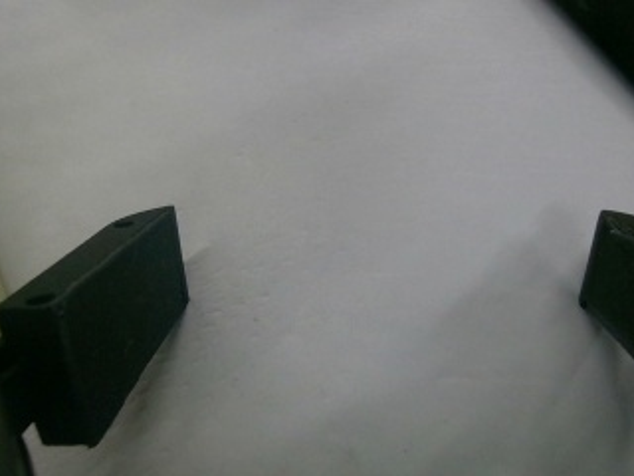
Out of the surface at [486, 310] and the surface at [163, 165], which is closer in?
surface at [486, 310]
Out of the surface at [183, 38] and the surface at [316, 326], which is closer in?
surface at [316, 326]
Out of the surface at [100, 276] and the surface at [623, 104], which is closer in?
surface at [100, 276]
